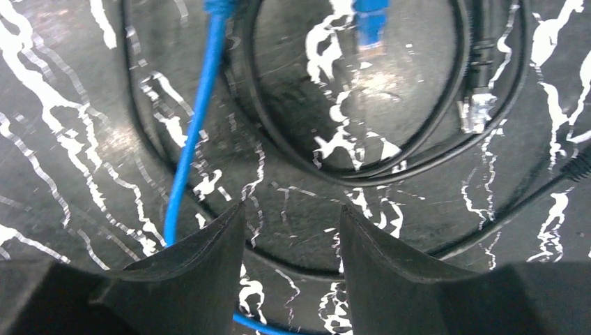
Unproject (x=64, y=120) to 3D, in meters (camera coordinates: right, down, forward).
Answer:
(-0.131, -0.028, 0.170)

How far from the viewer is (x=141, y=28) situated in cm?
14.5

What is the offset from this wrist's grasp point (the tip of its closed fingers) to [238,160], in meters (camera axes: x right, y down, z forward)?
(-0.033, -0.025, 0.031)

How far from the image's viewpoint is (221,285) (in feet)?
0.325

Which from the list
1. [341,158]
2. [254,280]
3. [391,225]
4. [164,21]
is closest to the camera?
[164,21]

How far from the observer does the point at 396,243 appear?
94 mm

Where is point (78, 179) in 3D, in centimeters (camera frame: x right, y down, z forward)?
(-13.8, 0.5, 19.0)

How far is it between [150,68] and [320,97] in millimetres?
89

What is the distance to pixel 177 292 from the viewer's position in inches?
2.51

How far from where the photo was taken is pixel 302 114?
165 mm

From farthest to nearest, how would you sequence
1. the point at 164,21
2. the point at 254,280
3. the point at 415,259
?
the point at 254,280 > the point at 164,21 > the point at 415,259

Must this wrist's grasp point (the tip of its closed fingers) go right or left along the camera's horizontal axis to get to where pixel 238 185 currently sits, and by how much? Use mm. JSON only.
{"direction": "left", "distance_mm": 34}

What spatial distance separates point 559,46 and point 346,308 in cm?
22.2

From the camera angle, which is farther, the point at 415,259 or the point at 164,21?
the point at 164,21

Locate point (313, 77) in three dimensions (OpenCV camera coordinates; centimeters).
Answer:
(0.9, -4.8, 15.5)

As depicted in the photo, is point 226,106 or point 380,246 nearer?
point 380,246

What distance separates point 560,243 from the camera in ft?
0.692

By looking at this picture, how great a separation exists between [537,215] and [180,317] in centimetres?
22.9

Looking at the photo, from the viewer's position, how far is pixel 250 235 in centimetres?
21.1

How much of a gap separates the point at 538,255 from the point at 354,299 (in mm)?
187

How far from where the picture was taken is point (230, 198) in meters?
0.195

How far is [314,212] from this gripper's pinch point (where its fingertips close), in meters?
0.054

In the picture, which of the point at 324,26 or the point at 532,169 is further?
the point at 532,169

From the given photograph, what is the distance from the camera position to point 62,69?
0.155 metres

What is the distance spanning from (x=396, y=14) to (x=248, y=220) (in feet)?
0.483

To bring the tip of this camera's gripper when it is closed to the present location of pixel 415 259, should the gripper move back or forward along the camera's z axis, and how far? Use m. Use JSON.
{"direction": "back", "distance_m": 0.069}

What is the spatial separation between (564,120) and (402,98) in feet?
0.302
